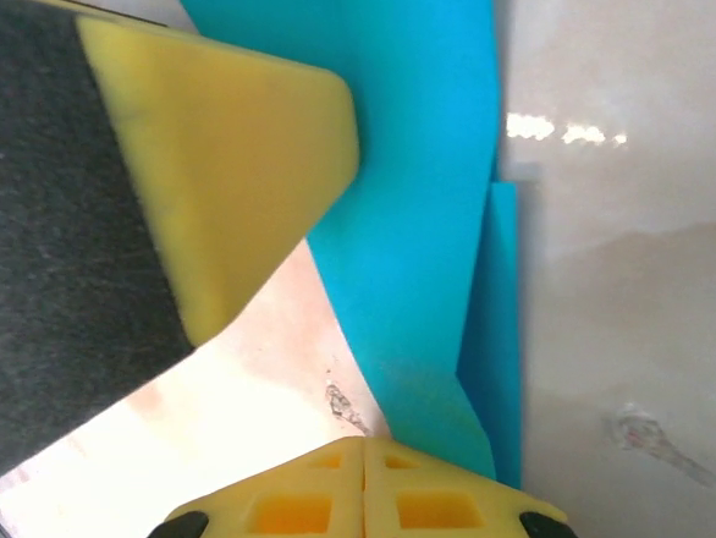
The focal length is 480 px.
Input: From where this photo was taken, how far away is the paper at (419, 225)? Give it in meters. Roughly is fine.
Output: 0.07 meters or so.
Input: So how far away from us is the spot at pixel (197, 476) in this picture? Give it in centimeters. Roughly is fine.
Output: It's about 13 centimeters away.
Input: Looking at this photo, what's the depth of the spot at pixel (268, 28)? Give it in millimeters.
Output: Looks like 83 millimeters.
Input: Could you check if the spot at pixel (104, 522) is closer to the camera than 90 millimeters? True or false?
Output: false
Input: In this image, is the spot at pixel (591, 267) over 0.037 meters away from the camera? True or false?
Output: true
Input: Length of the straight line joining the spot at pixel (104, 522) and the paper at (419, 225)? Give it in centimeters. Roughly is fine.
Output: roughly 18 centimeters
